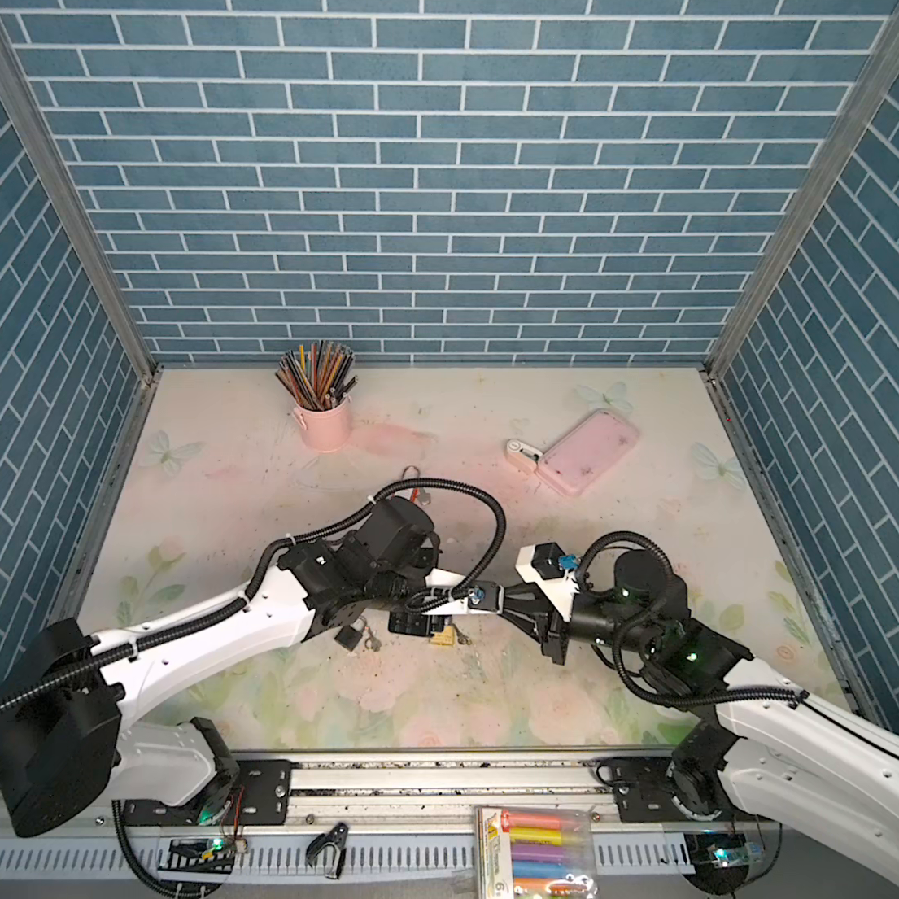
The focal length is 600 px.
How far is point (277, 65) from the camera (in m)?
0.83
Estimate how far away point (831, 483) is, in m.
0.94
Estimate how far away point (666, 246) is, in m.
1.06
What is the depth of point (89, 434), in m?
1.06
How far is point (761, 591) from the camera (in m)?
0.94
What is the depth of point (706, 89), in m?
0.86
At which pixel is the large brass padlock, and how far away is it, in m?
(450, 634), 0.885 m
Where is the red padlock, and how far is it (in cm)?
(418, 495), 103.8 cm
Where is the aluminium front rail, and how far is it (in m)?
(317, 796), 0.764 m
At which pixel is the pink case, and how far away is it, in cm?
(583, 456), 108.2 cm
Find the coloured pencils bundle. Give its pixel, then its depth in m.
(319, 375), 1.054 m
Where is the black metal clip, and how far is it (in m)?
(335, 837), 0.710 m
